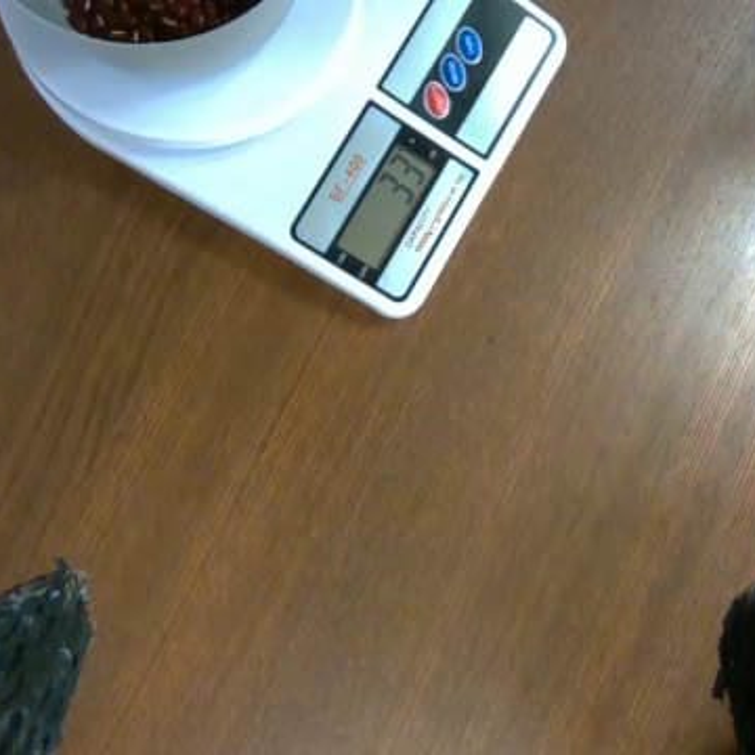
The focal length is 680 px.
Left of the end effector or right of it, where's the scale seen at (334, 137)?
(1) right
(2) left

2

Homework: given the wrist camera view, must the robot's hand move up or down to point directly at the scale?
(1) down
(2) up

2

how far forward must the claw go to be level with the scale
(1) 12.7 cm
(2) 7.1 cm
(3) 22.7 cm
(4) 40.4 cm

3

